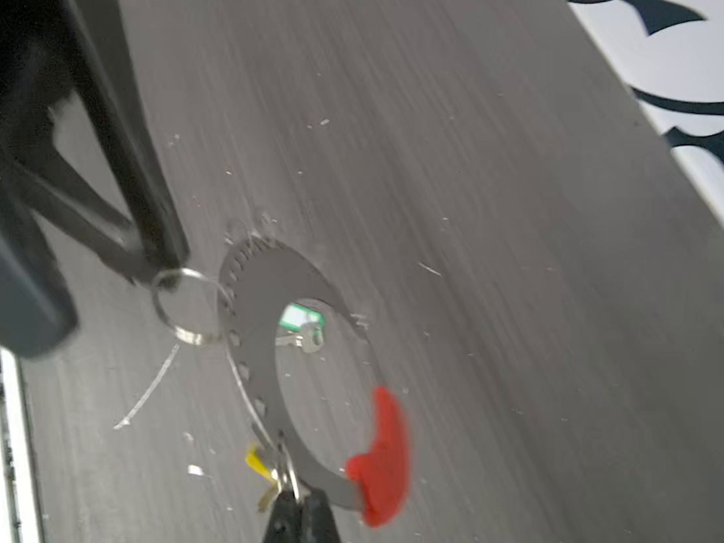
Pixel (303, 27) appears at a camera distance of 20.5 in.
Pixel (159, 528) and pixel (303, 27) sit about 19.9 in from each other.
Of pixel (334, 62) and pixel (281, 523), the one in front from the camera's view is pixel (281, 523).
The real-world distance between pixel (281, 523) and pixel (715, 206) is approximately 25.7 in.
